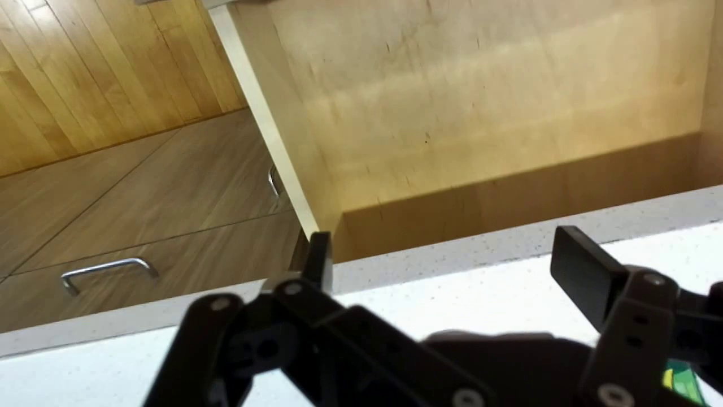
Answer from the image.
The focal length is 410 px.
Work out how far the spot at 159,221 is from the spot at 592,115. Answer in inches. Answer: 20.9
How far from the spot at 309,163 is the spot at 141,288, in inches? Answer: 8.9
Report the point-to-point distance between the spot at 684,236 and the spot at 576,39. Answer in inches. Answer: 6.9
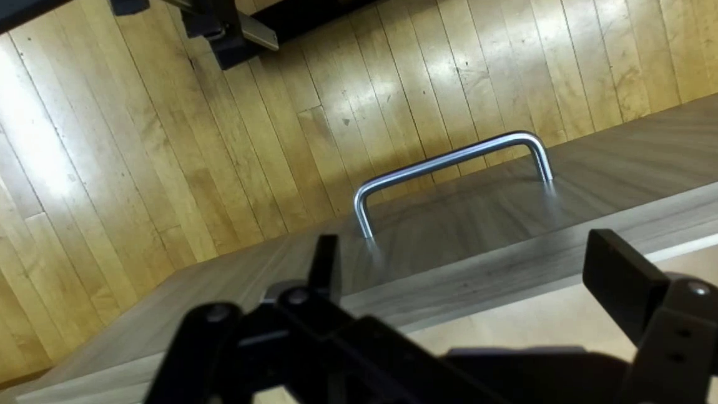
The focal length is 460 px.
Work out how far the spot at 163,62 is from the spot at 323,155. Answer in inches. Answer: 15.2
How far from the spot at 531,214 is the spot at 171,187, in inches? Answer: 38.0
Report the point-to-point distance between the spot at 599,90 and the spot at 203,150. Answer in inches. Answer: 33.0
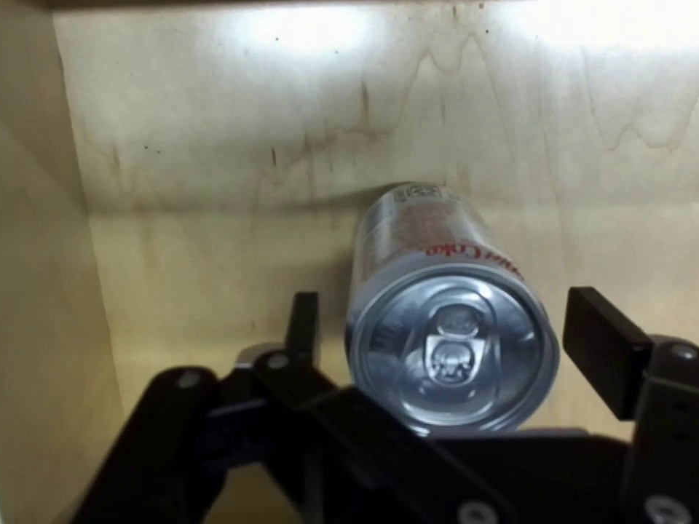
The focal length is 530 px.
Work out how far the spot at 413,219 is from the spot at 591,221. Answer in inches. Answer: 4.0
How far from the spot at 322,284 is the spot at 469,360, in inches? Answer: 4.5
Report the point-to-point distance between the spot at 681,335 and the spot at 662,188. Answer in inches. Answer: 2.7
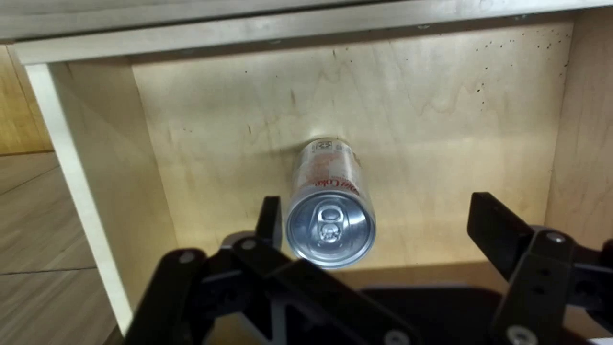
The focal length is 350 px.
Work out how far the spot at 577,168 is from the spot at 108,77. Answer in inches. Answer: 13.9
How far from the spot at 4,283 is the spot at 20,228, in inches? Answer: 6.1
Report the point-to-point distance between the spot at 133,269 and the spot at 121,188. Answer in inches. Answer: 2.4
